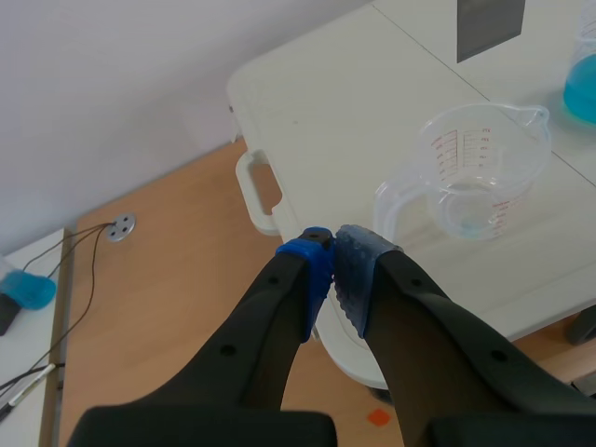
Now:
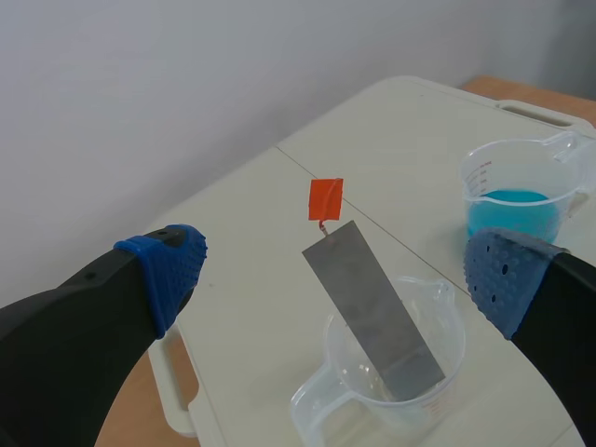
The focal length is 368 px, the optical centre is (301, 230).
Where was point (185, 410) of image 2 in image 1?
[268, 214]
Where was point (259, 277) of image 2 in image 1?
[343, 120]
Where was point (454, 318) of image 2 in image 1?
[542, 135]
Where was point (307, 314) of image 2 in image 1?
[386, 152]
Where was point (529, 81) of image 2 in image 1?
out of view
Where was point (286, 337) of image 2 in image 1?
[364, 168]
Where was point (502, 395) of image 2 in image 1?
[559, 228]
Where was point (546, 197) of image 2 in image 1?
out of view
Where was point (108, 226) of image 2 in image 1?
[194, 72]
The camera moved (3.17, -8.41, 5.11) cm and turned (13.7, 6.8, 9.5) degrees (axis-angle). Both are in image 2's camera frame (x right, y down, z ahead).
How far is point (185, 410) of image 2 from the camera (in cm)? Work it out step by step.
Match in image 1: (268, 214)
Lens distortion: small
With the camera's turn undone = (268, 214) rotated by (-13.7, -6.8, -9.5) degrees = (227, 313)
Parallax in y = 313 − 410 = -97 px
Pixels from centre = 313 − 230 = 83 px
Depth = (focal length × move down − pixels from centre × move ahead) / parallax = (368 × (-8.41) − 83 × 5.11) / (-97) = (-3094.88 − 424.13) / (-97) = -3519.01 / (-97) = 36.3 cm
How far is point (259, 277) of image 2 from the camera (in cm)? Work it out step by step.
Match in image 1: (343, 120)
Lens distortion: small
With the camera's turn undone = (343, 120) rotated by (-13.7, -6.8, -9.5) degrees = (288, 209)
Parallax in y = 209 − 277 = -68 px
Pixels from centre = 209 − 230 = -21 px
Depth = (focal length × move down − pixels from centre × move ahead) / parallax = (368 × (-8.41) − (-21) × 5.11) / (-68) = (-3094.88 − (-107.31)) / (-68) = -2987.57 / (-68) = 43.9 cm
